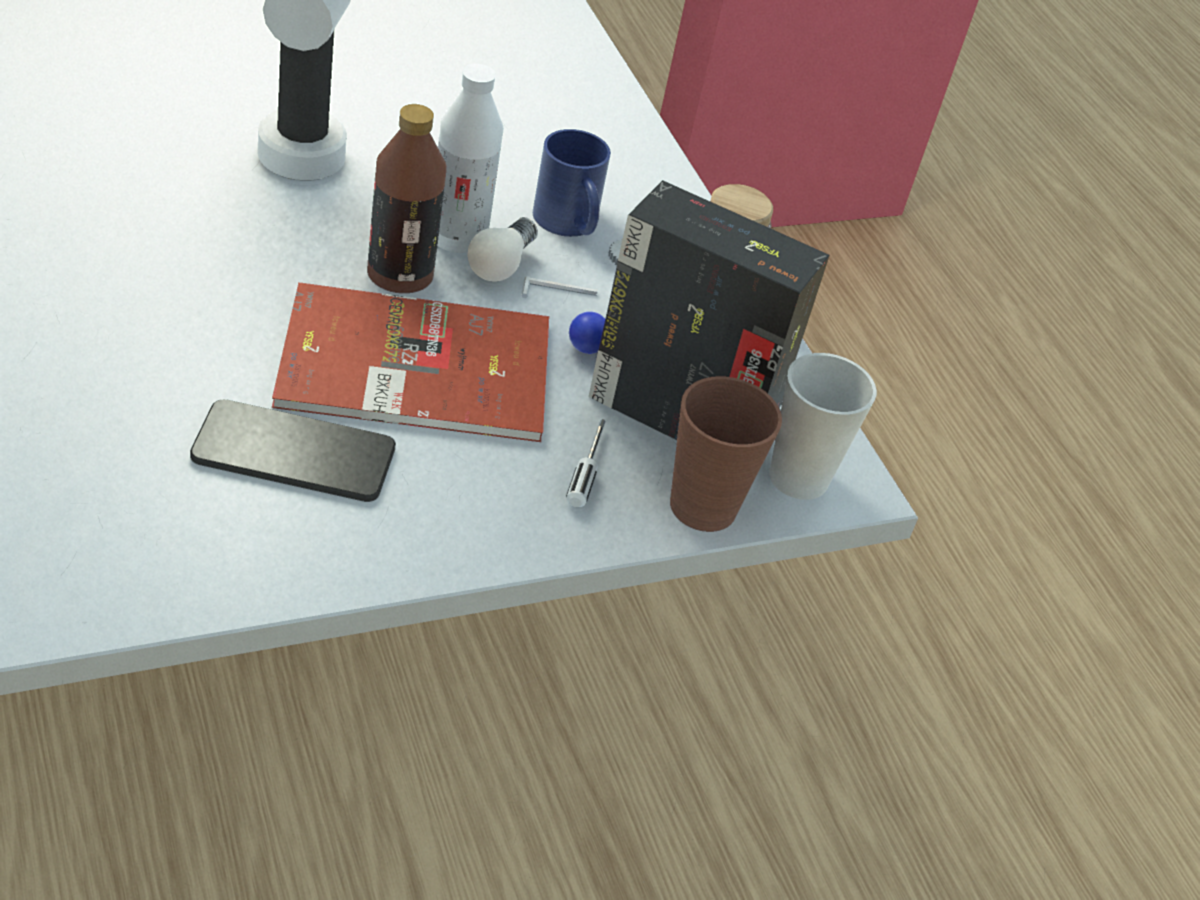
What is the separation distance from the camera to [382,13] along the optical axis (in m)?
1.90

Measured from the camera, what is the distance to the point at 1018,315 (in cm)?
293.3

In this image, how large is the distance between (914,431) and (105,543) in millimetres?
1645

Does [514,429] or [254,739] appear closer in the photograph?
[514,429]

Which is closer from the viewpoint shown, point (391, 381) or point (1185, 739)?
point (391, 381)

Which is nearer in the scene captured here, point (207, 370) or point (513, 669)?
point (207, 370)

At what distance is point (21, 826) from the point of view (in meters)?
1.91

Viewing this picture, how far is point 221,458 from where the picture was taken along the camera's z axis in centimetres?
135.1

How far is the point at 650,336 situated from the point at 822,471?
0.19 m

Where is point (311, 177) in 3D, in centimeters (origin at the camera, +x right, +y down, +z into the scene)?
(-28.5, -26.9, 164.3)

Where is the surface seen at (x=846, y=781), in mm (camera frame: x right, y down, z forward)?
(318, 427, 2146)

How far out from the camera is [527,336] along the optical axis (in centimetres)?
151.7

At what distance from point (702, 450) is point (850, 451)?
22.5cm

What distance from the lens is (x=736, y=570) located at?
7.809ft

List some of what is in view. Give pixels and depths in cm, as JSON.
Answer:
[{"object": "book", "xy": [414, 362], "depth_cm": 146.6}, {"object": "bulb", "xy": [500, 249], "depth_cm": 154.9}]

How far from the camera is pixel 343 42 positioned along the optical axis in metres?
1.84

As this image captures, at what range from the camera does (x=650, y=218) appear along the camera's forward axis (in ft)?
4.43

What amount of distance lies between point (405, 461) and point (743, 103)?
5.068ft
